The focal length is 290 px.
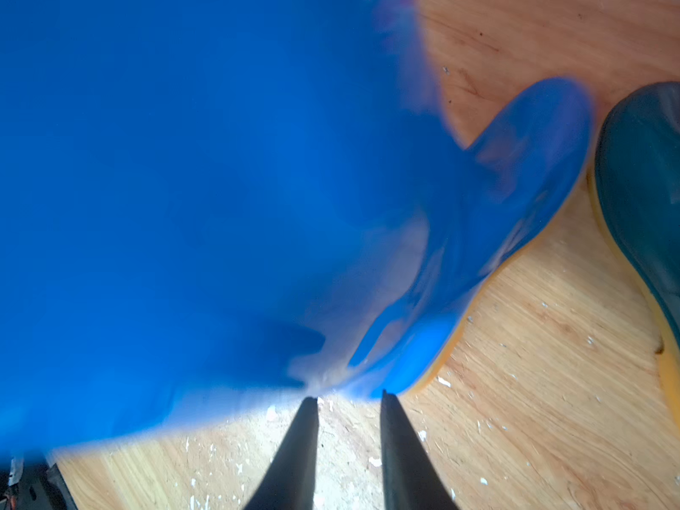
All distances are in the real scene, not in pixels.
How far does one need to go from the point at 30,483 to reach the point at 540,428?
1.741 ft

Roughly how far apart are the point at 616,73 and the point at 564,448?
0.287 meters

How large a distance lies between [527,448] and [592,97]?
274 mm

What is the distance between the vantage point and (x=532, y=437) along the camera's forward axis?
0.209m

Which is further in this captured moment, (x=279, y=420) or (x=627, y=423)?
(x=279, y=420)

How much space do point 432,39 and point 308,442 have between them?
0.348 metres

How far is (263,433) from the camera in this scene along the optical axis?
276mm

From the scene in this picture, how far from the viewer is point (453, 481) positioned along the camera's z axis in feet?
0.722

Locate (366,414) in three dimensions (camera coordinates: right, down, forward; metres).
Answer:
(0.024, 0.129, 0.249)

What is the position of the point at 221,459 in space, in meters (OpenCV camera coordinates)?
(-0.114, 0.186, 0.285)

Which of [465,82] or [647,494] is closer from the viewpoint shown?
[647,494]

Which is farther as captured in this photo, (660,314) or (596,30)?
(596,30)

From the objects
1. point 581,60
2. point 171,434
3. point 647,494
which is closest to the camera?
point 647,494

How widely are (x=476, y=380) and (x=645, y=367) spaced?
114 mm

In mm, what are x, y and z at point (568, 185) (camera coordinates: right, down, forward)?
(189, -53, 227)

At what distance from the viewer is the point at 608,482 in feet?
0.626

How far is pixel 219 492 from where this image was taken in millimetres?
280

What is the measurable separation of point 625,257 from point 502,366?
0.120 meters

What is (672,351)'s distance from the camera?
7.31 inches

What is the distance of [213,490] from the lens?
282 mm

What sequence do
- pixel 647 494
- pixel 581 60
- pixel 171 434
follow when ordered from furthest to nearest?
pixel 171 434, pixel 581 60, pixel 647 494

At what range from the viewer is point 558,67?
0.812 feet

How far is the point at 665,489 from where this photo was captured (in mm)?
181
